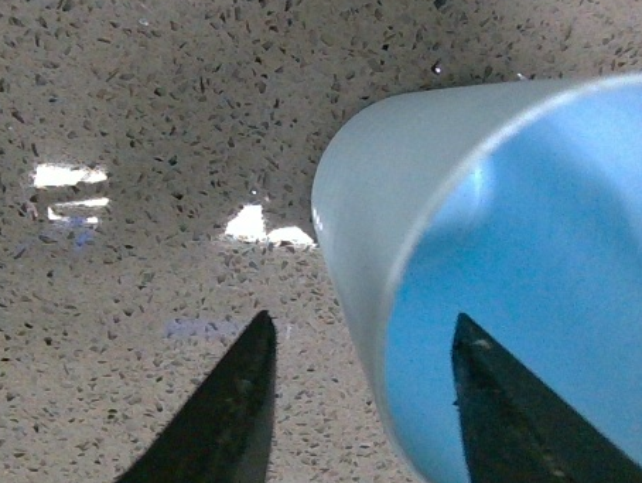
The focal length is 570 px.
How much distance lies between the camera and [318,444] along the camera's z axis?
18.9 centimetres

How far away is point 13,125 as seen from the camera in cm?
13.4

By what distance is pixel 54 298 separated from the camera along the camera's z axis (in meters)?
0.149

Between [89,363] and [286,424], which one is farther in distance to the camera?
[286,424]

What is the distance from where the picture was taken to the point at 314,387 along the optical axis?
180 millimetres

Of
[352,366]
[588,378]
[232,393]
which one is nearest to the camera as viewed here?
[232,393]

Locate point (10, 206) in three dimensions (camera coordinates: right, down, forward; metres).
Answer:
(-0.078, -0.009, 0.139)

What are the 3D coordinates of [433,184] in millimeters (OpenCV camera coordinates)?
(16, -8, 80)

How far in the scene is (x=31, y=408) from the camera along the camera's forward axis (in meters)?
0.158

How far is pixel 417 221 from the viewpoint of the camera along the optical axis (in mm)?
78

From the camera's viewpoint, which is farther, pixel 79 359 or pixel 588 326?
pixel 79 359

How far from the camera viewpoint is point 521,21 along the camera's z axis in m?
0.160

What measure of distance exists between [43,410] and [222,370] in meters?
0.104

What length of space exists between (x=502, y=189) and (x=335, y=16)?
67 millimetres

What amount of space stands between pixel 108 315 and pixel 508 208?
116mm

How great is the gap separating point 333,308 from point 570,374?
0.071 metres

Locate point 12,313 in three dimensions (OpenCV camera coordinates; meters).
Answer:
(-0.082, 0.019, 0.148)

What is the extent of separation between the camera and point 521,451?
2.95 inches

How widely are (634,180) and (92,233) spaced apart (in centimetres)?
12.9

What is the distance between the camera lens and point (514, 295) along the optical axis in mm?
150

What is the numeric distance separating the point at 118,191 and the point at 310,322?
6.8cm

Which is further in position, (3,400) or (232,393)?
(3,400)

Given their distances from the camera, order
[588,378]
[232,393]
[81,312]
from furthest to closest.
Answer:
[81,312], [588,378], [232,393]
